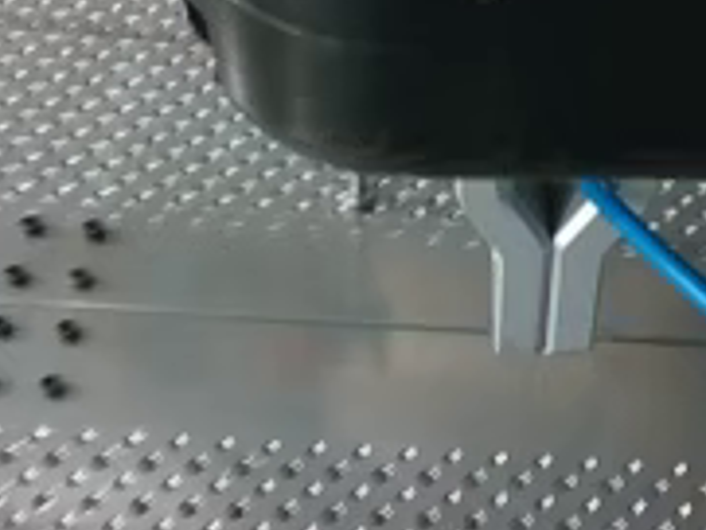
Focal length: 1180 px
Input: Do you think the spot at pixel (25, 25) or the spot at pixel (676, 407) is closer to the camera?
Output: The spot at pixel (676, 407)
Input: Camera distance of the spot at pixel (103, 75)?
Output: 665 millimeters
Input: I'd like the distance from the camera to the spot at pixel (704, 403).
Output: 536 millimeters
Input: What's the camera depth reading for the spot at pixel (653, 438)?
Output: 526 millimeters
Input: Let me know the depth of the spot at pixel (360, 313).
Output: 568 millimeters
